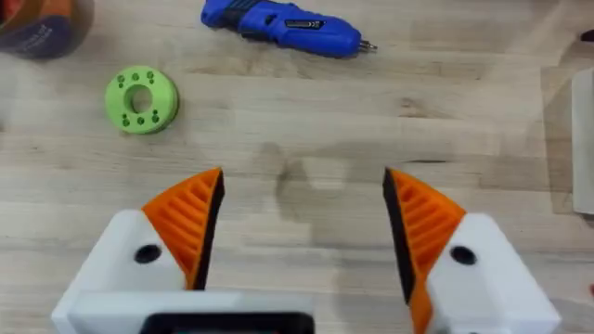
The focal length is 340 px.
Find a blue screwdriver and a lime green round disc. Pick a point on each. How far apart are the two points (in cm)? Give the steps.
Blue screwdriver: pixel (271, 21), depth ≈ 42.3 cm
Lime green round disc: pixel (147, 122), depth ≈ 43.7 cm
Difference across the image ≈ 20.3 cm
Depth difference = 43.7 - 42.3 = 1.4 cm
Total distance = √(difference across the image² + depth difference²) = √(20.3² + 1.4²) = 20.3 cm
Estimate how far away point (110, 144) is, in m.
0.46
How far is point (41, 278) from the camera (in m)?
0.46
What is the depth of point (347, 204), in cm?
45.7
